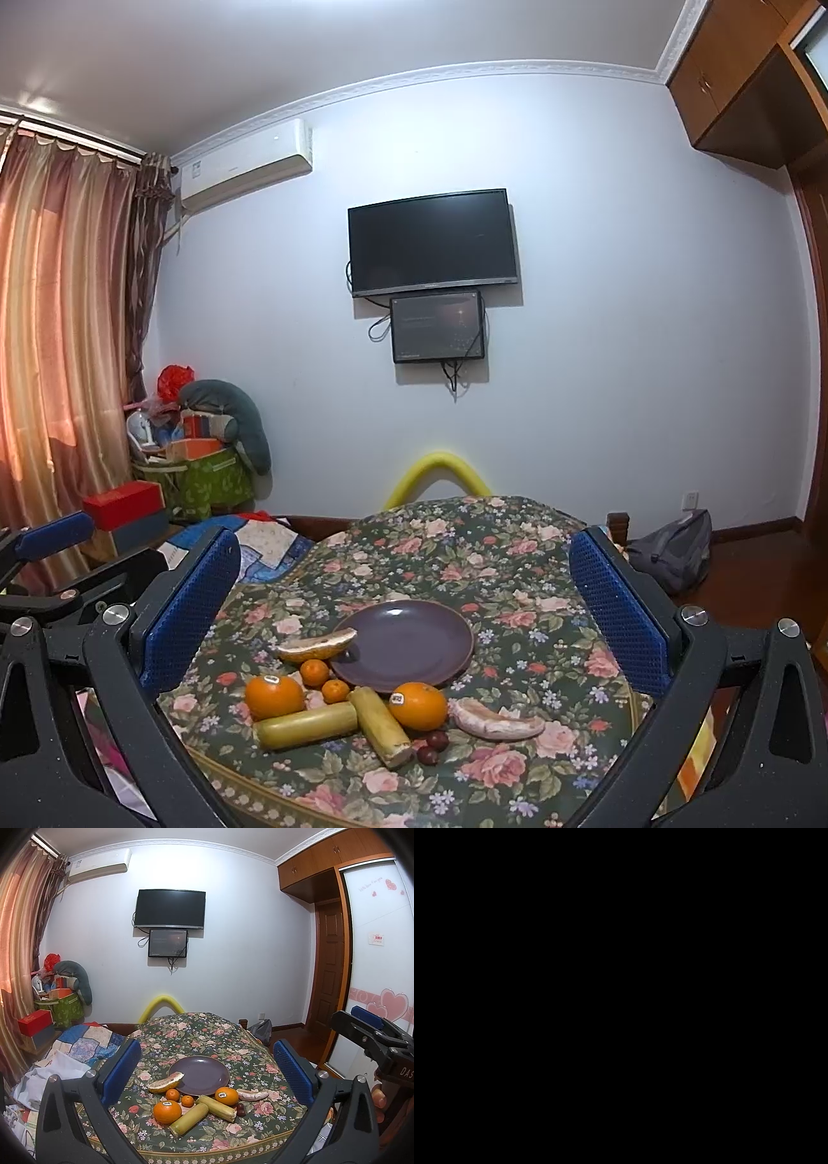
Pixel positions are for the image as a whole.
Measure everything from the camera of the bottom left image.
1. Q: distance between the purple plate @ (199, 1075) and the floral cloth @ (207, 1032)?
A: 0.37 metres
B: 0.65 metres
A: 0.37 metres
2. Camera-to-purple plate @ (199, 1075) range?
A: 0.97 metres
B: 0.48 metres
B: 0.48 metres
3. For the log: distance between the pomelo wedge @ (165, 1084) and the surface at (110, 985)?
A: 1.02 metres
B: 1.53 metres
B: 1.53 metres
